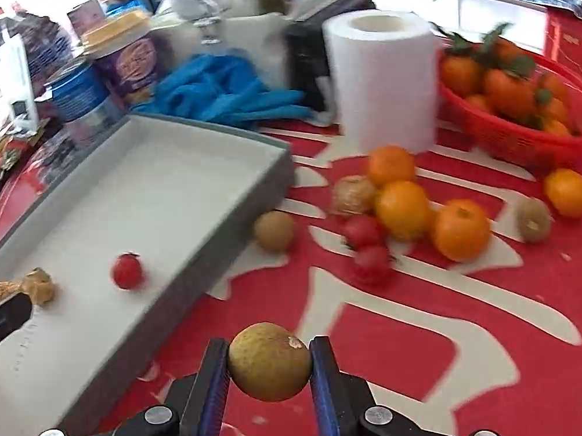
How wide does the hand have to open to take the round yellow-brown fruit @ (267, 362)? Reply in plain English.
The physical width of the round yellow-brown fruit @ (267, 362) comes out to 26mm.
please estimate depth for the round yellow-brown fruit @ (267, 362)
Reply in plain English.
Judging by eye, the round yellow-brown fruit @ (267, 362) is 100mm from the camera.
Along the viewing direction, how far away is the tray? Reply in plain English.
Seen from the camera, the tray lies at a depth of 288mm.
